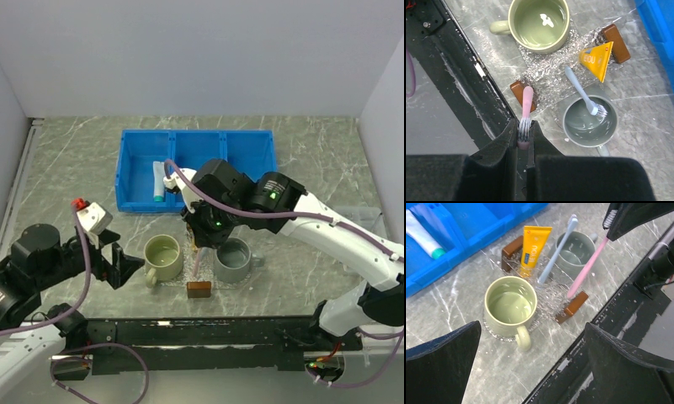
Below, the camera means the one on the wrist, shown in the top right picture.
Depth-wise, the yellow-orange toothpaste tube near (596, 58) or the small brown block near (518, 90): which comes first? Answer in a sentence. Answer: For the yellow-orange toothpaste tube near (596, 58) versus the small brown block near (518, 90), closer to the camera is the yellow-orange toothpaste tube.
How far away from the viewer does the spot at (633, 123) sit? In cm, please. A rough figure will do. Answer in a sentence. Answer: In camera coordinates, the spot at (633, 123) has a depth of 38 cm.
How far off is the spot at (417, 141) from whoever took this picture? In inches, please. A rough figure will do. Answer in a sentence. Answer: The depth of the spot at (417, 141) is 18 in.
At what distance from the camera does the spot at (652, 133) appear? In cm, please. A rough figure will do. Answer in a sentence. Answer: The spot at (652, 133) appears at a camera distance of 39 cm.
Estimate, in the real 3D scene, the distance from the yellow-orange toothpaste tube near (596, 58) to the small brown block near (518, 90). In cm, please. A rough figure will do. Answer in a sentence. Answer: The 3D distance between the yellow-orange toothpaste tube near (596, 58) and the small brown block near (518, 90) comes to 14 cm.
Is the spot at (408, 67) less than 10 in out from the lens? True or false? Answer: False
